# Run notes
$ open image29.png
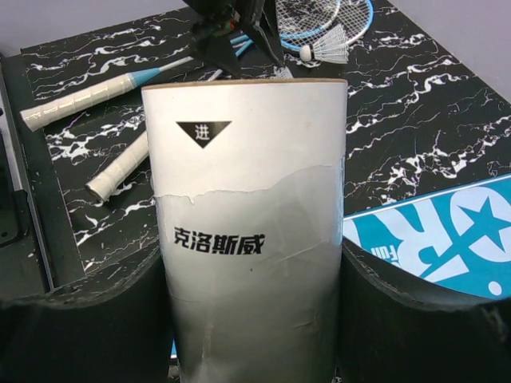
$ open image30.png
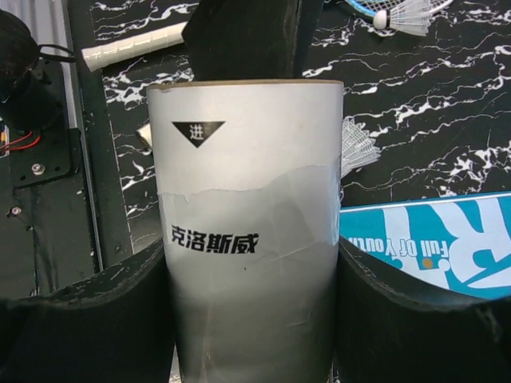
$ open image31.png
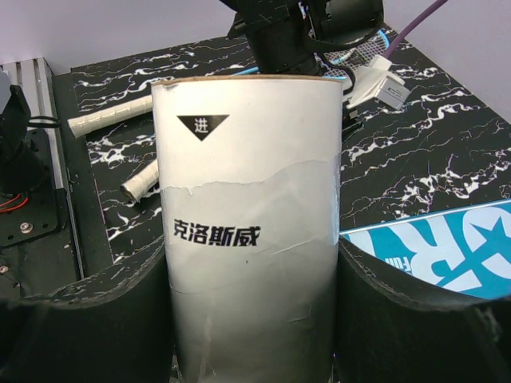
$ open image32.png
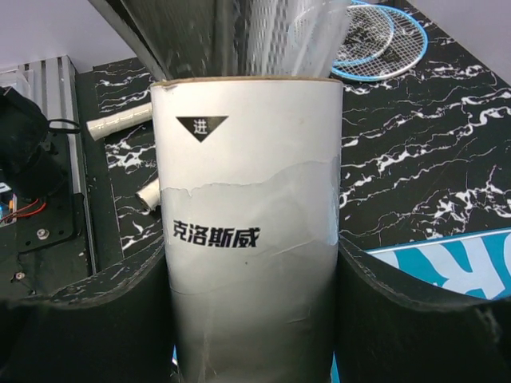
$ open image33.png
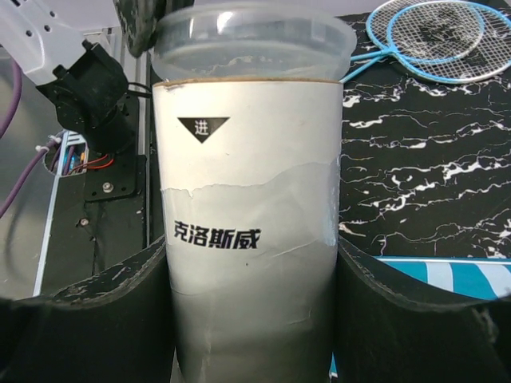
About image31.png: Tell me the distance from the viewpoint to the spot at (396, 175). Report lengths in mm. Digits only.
486
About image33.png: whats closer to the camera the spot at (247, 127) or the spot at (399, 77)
spot at (247, 127)
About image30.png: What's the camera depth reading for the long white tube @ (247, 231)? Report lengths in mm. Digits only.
78
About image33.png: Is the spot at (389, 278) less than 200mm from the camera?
yes
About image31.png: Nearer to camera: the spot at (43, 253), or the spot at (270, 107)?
spot at (270, 107)
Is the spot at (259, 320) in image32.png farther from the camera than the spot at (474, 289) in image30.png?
no
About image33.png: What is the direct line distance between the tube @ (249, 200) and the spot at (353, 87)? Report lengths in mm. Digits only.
510
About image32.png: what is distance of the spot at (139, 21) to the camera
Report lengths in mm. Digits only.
76
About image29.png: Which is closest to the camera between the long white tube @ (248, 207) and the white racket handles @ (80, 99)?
long white tube
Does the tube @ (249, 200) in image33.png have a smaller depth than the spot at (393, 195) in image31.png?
yes
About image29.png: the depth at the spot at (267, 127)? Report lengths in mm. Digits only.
72
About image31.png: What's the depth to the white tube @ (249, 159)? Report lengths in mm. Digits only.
75
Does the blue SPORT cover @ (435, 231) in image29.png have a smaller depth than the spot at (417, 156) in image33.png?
yes
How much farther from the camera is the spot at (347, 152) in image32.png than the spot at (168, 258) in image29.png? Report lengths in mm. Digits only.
384
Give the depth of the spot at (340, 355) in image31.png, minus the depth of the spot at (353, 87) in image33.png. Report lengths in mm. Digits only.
-414
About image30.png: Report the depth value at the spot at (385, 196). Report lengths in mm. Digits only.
385
